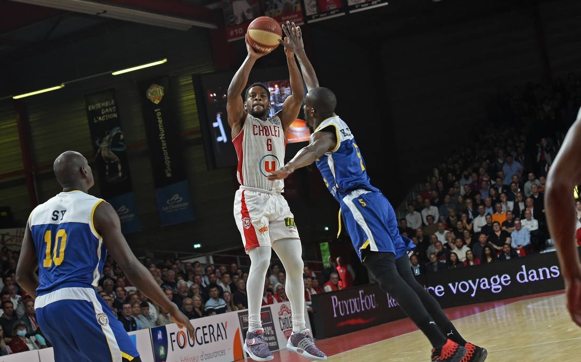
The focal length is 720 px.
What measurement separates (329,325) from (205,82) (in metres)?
6.71

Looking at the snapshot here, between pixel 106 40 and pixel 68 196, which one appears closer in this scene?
pixel 68 196

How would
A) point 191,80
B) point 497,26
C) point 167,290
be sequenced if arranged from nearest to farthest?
point 167,290, point 191,80, point 497,26

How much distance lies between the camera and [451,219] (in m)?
17.9

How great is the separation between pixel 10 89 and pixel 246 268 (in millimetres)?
9861

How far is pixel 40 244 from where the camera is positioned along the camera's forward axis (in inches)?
179

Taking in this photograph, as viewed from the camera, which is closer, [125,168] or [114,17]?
[114,17]

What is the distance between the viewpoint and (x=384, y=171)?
24.8m

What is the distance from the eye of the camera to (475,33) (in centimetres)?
2517

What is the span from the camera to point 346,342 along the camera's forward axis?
40.7 ft

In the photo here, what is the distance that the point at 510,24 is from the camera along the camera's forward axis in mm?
24692

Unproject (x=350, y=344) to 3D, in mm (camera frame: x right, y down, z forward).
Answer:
(986, 2710, 11852)

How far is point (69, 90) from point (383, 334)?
547 inches

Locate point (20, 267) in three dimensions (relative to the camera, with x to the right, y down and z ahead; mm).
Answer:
(-1783, 570, 4721)

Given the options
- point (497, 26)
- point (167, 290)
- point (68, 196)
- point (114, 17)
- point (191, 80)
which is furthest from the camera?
point (497, 26)

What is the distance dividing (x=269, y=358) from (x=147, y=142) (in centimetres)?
1590

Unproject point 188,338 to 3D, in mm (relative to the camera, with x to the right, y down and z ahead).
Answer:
(-1658, 2572, 11693)

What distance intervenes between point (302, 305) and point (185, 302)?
23.1 feet

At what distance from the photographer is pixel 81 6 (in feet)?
49.8

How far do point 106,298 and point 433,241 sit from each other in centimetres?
848

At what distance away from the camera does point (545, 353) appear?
646cm

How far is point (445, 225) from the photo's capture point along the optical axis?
18345mm
